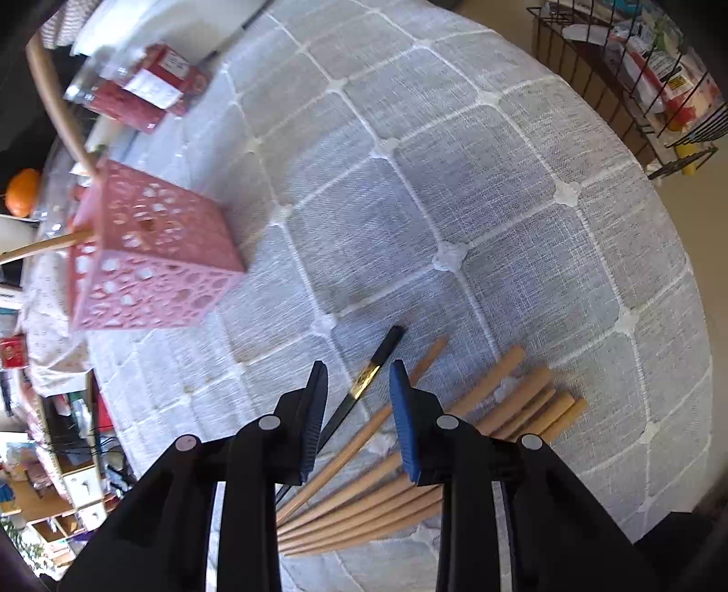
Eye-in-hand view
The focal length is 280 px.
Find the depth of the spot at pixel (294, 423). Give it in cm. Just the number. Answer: 8.0
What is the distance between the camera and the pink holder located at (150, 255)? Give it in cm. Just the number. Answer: 10.0
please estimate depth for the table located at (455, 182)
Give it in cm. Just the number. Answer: 12.5
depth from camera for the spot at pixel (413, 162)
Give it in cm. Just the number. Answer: 13.3
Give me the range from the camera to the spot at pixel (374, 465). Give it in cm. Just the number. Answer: 13.5
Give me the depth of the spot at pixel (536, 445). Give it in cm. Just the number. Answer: 6.2
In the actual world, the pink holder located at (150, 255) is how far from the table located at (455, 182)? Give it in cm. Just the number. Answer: 15.0
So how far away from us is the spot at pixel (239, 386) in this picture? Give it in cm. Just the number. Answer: 16.7
